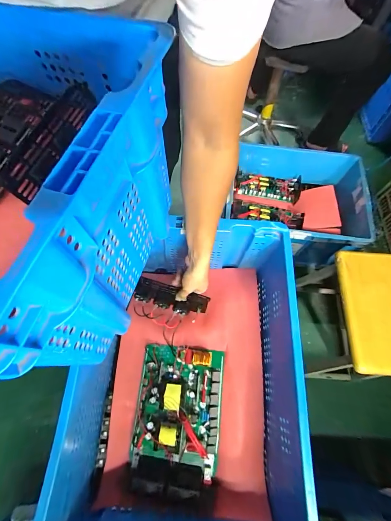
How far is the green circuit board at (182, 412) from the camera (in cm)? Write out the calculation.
Edge pixels: (182, 346), (169, 497)
Physical span ≈ 32.6 cm
Span in the image = √((182 - 169)² + (497 - 346)²) = 152 px
Focal length ≈ 260 px
Depth = focal length · physical span / span in the image = 260 · 32.6 / 152 = 55.8 cm
